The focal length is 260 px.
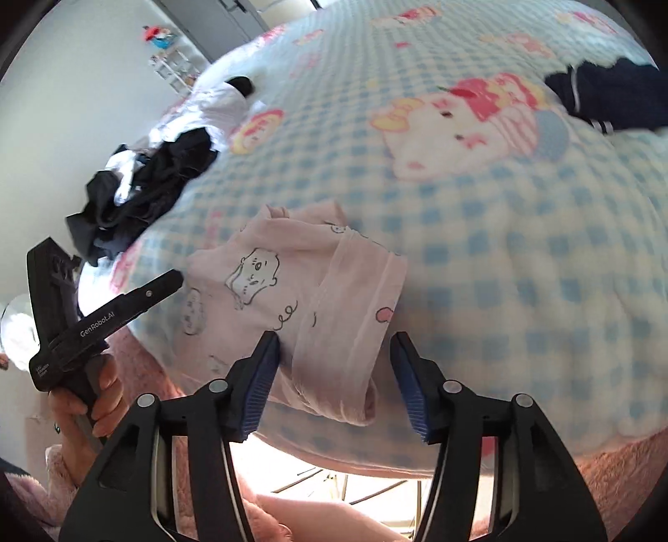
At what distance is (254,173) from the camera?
0.289 metres

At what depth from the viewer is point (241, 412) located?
0.068m

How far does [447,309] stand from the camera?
5.28 inches

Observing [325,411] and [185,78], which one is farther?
[185,78]

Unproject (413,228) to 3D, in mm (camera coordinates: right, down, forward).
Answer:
(55, -29, 165)

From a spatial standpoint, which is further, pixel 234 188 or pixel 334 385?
pixel 234 188

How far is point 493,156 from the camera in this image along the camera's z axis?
0.153m

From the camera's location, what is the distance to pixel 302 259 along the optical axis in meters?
0.140

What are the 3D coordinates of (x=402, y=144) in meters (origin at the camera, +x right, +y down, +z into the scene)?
(0.064, -0.117, 0.207)

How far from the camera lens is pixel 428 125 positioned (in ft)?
0.678

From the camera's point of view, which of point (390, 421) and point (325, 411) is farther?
point (390, 421)

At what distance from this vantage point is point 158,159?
1.277ft

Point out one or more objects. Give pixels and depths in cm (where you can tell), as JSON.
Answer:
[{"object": "small dark navy garment", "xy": [613, 99]}, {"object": "bed", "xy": [480, 251], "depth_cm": 13.1}, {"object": "pink garment", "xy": [293, 301], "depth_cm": 13.2}]

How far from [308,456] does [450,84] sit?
0.420 meters

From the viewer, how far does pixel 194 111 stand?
368 mm

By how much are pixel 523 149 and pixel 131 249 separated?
528 millimetres

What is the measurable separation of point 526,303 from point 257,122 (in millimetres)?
450

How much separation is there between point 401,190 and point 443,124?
0.317 feet
